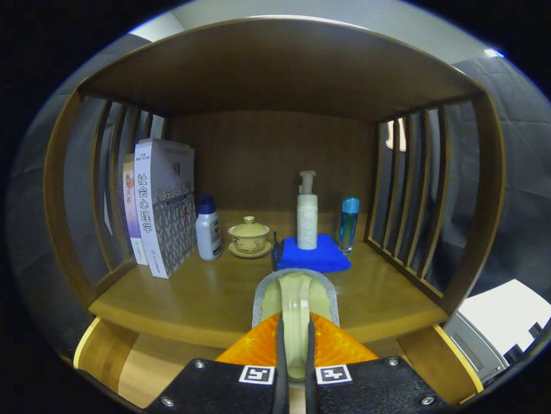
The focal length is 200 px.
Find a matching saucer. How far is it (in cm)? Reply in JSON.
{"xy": [268, 245], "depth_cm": 41.3}
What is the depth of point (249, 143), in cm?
41.2
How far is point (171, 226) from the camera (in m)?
0.301
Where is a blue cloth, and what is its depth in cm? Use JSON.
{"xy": [323, 259], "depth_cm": 36.1}
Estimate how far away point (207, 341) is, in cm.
17.7
